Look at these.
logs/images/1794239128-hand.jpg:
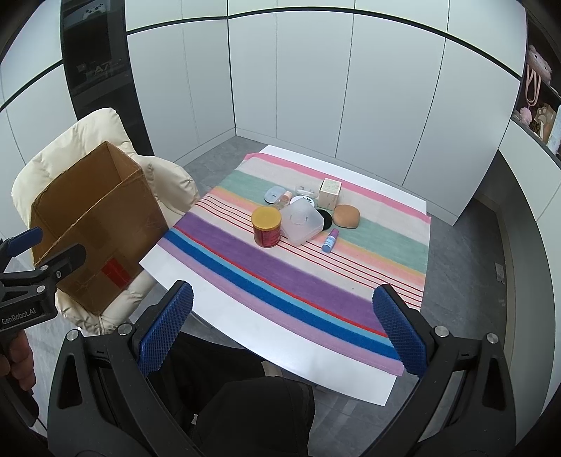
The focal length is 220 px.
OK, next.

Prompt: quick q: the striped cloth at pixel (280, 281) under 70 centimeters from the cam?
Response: yes

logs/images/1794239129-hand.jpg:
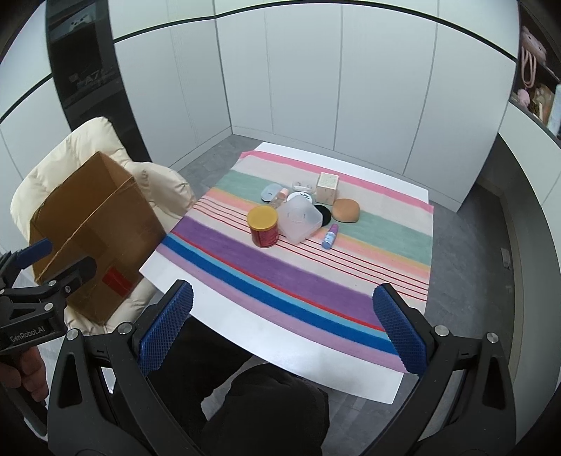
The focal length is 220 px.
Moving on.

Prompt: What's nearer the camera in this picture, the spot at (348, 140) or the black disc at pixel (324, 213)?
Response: black disc at pixel (324, 213)

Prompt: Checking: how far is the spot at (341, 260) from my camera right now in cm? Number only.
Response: 39.0

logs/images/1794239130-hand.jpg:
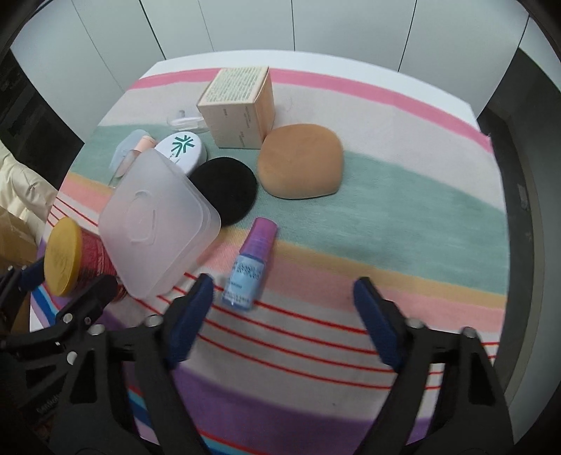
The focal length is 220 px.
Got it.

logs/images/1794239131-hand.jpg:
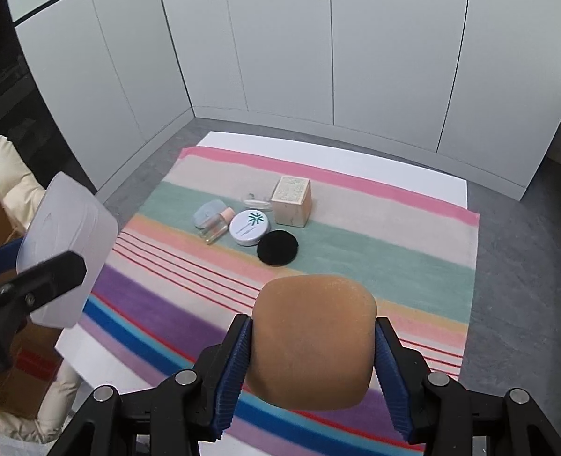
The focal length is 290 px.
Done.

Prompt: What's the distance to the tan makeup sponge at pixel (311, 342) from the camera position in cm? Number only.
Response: 10.1

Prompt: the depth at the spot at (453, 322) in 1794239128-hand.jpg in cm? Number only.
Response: 67.7

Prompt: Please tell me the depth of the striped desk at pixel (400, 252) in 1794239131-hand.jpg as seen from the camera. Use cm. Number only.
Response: 36.0

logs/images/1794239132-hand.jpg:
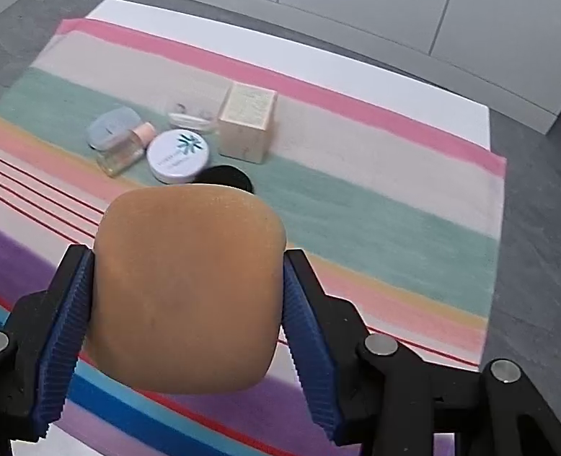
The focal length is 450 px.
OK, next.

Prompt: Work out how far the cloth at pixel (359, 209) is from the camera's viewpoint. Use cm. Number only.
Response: 40.3

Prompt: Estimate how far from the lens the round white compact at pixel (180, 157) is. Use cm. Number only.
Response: 38.9

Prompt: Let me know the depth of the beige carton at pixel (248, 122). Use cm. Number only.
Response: 37.3

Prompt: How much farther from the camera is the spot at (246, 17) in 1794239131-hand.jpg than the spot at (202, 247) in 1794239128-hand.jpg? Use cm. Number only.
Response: 55.4

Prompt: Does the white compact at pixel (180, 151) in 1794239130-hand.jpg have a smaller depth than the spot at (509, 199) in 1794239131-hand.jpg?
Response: yes

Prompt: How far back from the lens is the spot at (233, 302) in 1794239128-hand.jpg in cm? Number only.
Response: 34.7

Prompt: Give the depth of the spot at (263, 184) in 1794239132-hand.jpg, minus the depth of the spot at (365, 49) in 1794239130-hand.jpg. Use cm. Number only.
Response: -21.7

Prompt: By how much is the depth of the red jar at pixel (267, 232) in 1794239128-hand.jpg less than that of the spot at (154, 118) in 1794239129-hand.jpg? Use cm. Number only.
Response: 64.5

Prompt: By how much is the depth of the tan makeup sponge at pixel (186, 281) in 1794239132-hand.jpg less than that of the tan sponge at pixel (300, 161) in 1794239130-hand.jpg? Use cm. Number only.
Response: 3.5

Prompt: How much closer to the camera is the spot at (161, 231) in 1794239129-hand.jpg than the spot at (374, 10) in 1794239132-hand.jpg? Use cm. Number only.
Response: 63.4

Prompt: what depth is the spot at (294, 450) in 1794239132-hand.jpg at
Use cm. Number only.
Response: 29.6

